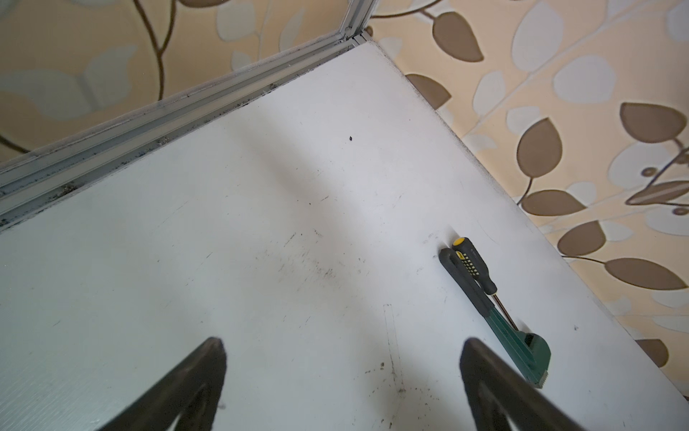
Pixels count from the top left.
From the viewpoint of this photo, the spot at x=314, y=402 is 0.218 m away.
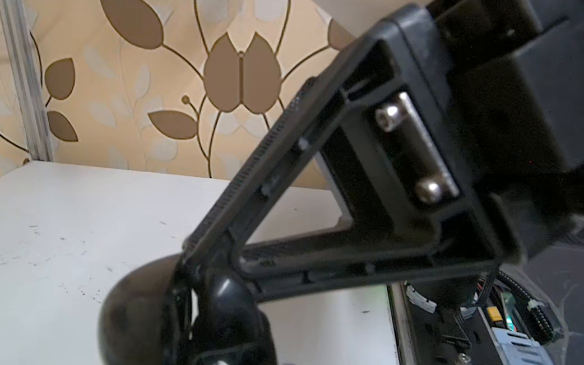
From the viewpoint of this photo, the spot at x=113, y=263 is 0.448 m away.
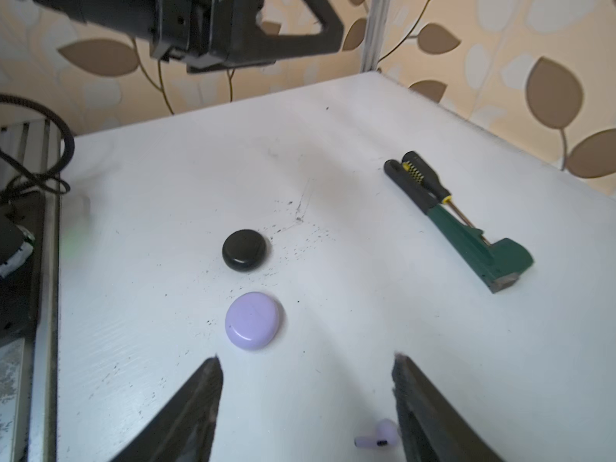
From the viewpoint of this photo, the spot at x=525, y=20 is 0.429 m away.
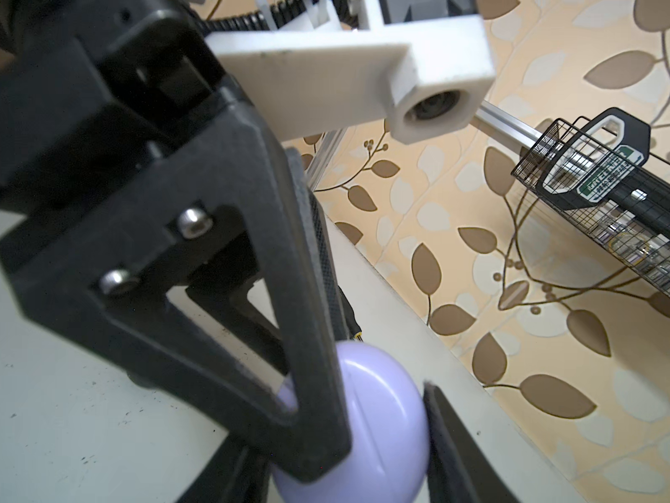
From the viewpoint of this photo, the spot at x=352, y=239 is 0.798 m away.
